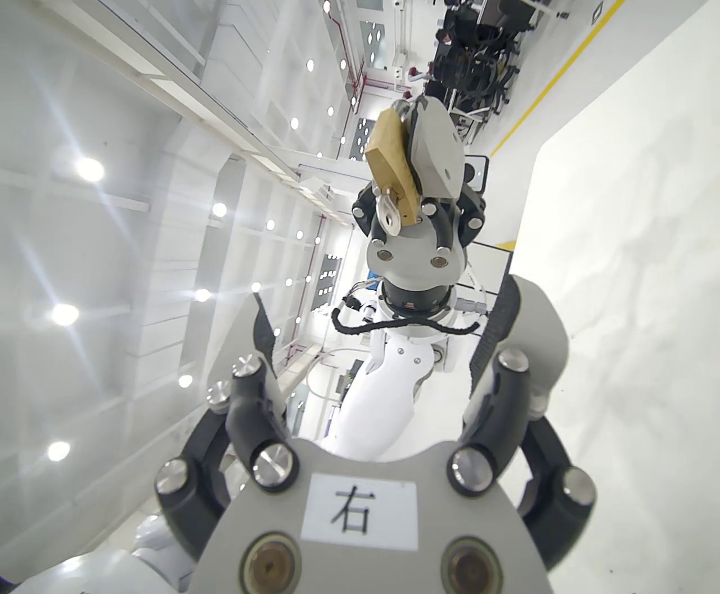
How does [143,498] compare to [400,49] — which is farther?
[400,49]

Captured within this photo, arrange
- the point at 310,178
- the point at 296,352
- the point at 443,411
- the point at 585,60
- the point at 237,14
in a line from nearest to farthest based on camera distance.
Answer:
1. the point at 585,60
2. the point at 443,411
3. the point at 237,14
4. the point at 310,178
5. the point at 296,352

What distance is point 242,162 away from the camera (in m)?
4.77

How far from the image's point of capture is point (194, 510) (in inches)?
2.69

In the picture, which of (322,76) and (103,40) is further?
(322,76)

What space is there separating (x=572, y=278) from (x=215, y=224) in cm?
536.9

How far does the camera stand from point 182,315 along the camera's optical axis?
4536mm

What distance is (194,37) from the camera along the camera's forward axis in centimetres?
344.3

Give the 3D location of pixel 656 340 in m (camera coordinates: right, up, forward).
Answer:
(0.272, -0.055, 0.233)

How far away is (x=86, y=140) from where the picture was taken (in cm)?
268.0

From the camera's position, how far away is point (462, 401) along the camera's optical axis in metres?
2.37

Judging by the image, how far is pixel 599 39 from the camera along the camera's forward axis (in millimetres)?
1714

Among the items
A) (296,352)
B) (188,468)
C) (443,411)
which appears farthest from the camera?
(296,352)

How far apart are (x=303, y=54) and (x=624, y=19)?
5.77 metres

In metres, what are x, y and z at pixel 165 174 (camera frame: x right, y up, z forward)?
(-2.767, 1.502, 3.585)

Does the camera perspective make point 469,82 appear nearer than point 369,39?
Yes

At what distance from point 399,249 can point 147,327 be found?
16.264ft

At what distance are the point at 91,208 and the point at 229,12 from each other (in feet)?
11.17

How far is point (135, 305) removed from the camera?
373.3cm

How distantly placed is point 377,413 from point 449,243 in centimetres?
26.4

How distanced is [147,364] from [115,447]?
1.35 m

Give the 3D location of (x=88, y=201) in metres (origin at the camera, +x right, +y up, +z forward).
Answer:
(-3.202, 0.940, 2.855)

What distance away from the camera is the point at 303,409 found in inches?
281.29
